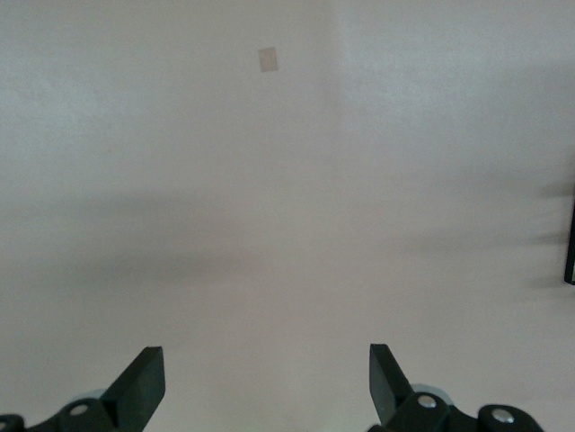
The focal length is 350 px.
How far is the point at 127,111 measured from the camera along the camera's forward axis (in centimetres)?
46.9

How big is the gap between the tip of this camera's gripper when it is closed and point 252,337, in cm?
41.9

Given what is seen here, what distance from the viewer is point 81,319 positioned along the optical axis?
53.7 cm

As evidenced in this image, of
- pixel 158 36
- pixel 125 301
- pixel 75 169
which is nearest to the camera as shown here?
pixel 158 36

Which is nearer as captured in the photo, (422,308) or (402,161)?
(402,161)

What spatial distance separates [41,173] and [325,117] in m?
0.40

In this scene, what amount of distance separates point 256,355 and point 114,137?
0.39 metres

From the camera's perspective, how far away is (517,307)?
575mm

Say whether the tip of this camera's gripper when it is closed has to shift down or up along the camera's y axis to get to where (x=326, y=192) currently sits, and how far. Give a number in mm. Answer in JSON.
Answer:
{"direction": "up", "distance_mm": 103}

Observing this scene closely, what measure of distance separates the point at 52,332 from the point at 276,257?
1.215 feet

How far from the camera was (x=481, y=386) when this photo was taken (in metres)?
0.61

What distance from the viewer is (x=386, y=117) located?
490 millimetres

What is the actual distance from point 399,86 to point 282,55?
16.7 cm

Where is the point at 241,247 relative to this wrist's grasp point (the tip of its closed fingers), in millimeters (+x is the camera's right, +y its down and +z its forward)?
(-63, -20, 360)

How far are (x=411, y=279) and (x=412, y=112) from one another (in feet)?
0.84

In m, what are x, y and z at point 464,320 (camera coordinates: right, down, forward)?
(0.291, 0.168, 0.576)

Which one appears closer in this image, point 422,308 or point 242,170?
point 242,170

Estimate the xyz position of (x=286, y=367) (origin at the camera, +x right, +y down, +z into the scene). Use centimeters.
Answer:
(-0.7, 24.5, 57.8)

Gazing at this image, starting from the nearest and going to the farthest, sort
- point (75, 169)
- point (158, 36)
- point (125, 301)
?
1. point (158, 36)
2. point (75, 169)
3. point (125, 301)

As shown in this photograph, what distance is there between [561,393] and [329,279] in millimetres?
485

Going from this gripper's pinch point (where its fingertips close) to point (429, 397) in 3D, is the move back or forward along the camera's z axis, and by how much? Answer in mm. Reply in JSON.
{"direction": "back", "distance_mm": 60}

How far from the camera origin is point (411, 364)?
23.23 inches

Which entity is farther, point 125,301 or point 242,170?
point 125,301

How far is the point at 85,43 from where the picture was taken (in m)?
0.45

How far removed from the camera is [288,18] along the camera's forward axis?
17.84 inches

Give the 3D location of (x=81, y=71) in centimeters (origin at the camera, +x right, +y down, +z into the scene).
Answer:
(-27.5, -19.5, 45.4)

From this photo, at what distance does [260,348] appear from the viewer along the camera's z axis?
1.859 feet
